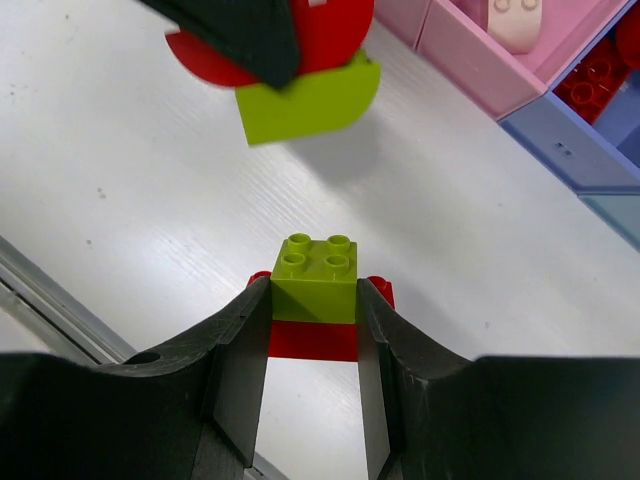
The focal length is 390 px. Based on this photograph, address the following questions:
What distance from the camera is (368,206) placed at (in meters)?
0.28

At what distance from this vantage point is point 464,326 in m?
0.28

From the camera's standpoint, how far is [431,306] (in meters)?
0.28

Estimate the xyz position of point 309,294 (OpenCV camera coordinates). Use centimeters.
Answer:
(-0.7, 2.1, 14.3)

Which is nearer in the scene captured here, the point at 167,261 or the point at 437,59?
the point at 437,59

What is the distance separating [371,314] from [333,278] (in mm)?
38

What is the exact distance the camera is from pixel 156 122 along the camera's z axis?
0.29m

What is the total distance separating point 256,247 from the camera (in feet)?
0.96

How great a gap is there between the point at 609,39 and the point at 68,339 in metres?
0.44

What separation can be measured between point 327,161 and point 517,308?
0.17m

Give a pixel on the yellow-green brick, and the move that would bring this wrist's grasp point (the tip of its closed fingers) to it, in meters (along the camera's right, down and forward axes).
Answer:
(314,274), offset (0.001, -0.005, -0.006)

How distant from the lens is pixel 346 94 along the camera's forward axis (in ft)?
0.42

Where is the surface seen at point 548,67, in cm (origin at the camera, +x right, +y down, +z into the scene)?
(12.9, -9.9, 22.8)

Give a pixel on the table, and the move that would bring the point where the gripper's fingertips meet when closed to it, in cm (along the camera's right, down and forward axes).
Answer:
(120, 150), offset (-15.3, -8.5, 14.7)

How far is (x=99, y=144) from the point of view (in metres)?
0.30

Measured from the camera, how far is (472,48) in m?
0.21

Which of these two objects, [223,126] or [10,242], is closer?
[223,126]

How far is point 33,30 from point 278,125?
0.29 meters
